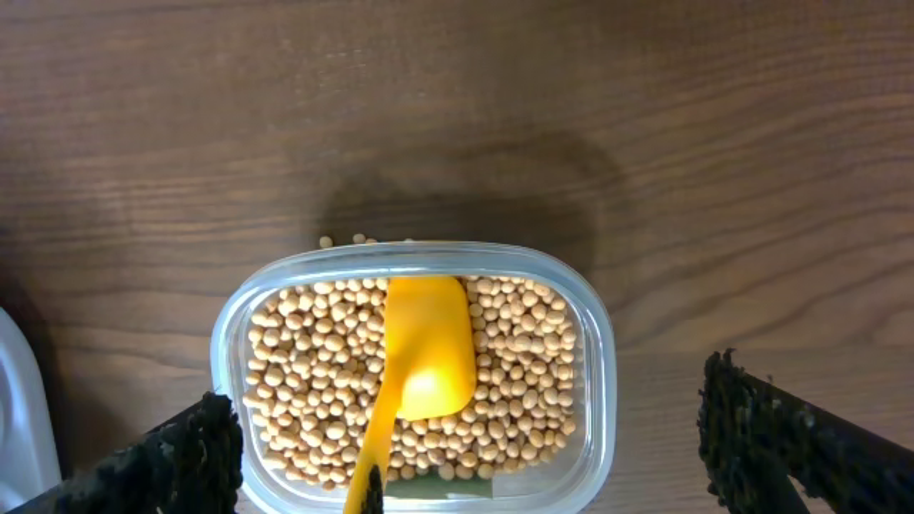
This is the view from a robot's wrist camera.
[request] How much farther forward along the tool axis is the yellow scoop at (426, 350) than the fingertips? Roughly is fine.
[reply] 8 centimetres along the approach axis.
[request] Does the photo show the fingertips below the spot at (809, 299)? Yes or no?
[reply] Yes.
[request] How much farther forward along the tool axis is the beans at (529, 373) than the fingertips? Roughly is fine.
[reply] 9 centimetres along the approach axis.
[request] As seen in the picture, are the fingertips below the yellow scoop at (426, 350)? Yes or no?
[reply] Yes.
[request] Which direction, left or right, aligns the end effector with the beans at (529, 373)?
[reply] Should be right.
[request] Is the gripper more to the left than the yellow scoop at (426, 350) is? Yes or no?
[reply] no
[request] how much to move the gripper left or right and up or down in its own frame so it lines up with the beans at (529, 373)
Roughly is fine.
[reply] To line the gripper up with the beans at (529, 373) in its own frame, it should move 3 centimetres right and 6 centimetres down.
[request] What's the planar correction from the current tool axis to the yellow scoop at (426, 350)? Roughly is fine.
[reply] Move 1 centimetre to the left and 4 centimetres down.
